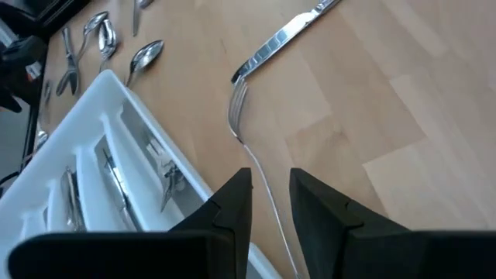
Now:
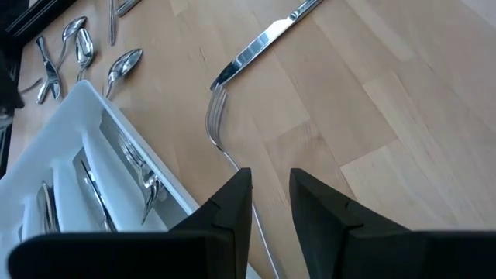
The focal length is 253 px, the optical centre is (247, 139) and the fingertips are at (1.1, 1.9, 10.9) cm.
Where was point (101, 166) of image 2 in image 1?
[122, 154]
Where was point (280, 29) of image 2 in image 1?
[304, 22]
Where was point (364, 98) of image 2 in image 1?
[391, 94]
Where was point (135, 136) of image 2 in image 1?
[155, 126]
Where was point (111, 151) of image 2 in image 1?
[131, 140]
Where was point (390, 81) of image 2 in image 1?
[420, 77]
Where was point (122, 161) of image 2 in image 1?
[142, 151]
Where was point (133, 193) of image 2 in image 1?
[152, 182]
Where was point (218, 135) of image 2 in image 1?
[238, 128]
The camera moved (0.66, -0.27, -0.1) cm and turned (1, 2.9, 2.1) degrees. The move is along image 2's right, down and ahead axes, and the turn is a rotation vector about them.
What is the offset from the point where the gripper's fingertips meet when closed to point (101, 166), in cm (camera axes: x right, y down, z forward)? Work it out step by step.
Match in image 1: (122, 154)
Lens distortion: small
Corrected for the turn = (122, 154) rotated by (-1, -2.9, -2.1) degrees = (106, 164)
Parallax in x = 106 - 101 = 5 px, too small to triangulate
Estimated depth: about 28.2 cm
Right of the camera = (x - centre x) * depth / focal length = (101 - 247) * 28.2 / 253 = -16.3 cm
Down from the camera = (y - centre y) * depth / focal length = (166 - 139) * 28.2 / 253 = 3.0 cm
Offset = (right, down, depth) - fingertips = (-16.3, 3.0, 28.2) - (1.1, 1.9, 10.9) = (-17.4, 1.1, 17.3) cm
Would closing now pinch that exact spot? no
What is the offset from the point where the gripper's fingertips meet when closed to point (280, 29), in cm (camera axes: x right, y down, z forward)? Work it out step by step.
Match in image 1: (304, 22)
Lens distortion: small
Corrected for the turn = (304, 22) rotated by (-1, -2.9, -2.1) degrees = (286, 27)
Parallax in x = 286 - 280 = 6 px, too small to triangulate
Estimated depth: about 26.1 cm
Right of the camera: about 3.4 cm
Down from the camera: about -11.5 cm
Offset = (right, down, depth) - fingertips = (3.4, -11.5, 26.1) - (1.1, 1.9, 10.9) = (2.3, -13.4, 15.2) cm
Would closing now pinch that exact spot? no
